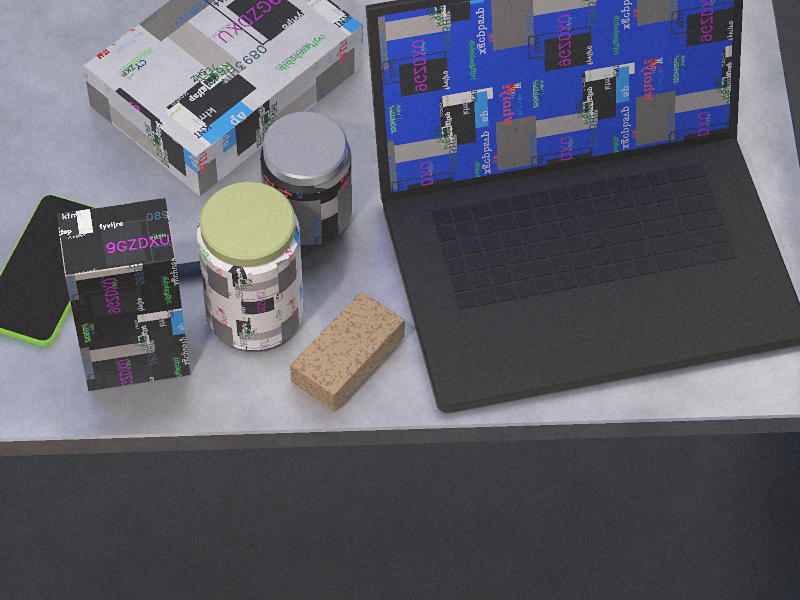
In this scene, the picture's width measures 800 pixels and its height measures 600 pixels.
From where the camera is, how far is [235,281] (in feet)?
6.51

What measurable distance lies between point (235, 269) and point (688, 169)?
0.47 meters

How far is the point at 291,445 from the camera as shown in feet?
6.75

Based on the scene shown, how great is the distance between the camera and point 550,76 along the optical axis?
6.925 feet

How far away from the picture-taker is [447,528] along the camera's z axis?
8.777ft

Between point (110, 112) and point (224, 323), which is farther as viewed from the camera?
point (110, 112)

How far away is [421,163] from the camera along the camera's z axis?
7.023 feet

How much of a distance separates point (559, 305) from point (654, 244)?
0.369 ft

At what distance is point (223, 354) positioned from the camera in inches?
81.89

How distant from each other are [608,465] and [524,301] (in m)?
0.67

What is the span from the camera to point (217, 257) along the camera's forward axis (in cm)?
197.2

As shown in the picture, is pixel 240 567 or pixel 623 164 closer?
pixel 623 164

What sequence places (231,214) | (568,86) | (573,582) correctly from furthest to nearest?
(573,582) → (568,86) → (231,214)

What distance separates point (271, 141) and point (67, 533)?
76.9 centimetres

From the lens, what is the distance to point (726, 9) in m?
2.11

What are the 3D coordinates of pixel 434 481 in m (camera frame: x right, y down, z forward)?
(0.041, 0.213, 2.709)

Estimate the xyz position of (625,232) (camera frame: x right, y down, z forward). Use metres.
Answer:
(0.209, -0.063, 2.143)
